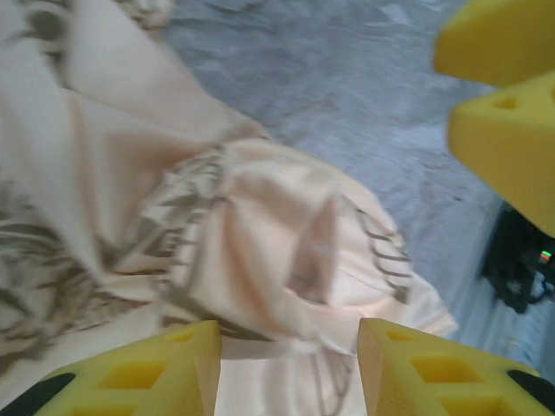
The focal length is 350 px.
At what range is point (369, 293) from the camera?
158 mm

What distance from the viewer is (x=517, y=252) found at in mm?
329

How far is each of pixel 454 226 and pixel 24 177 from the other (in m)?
0.301

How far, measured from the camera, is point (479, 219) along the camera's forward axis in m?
0.319

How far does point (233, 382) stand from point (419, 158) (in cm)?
22.7

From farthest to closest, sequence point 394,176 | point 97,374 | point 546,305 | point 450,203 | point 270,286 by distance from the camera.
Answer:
point 546,305
point 450,203
point 394,176
point 270,286
point 97,374

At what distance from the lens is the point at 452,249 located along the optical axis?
0.290 m

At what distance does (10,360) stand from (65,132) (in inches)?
3.52

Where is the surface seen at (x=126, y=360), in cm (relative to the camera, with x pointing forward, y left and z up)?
(7.1, 3.1, -3.1)

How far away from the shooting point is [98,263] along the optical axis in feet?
0.419

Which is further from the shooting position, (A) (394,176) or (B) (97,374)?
(A) (394,176)

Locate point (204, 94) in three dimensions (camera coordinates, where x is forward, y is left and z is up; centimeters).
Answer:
(18.5, 3.9, 6.1)

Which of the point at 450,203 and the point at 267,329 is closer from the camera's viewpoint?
the point at 267,329

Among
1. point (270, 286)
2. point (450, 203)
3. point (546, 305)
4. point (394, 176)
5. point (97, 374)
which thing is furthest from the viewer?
point (546, 305)

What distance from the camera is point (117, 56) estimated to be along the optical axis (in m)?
0.147

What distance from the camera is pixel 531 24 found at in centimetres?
10.7

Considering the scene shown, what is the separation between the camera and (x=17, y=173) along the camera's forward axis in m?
0.123

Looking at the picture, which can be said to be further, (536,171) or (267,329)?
(267,329)

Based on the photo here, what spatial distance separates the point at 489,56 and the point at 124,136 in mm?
137

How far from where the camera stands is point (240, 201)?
0.424 feet

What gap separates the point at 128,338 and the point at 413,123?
263 millimetres

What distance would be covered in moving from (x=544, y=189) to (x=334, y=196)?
0.234 feet

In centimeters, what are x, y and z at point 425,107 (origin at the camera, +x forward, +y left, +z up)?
(30.3, -13.1, 8.9)
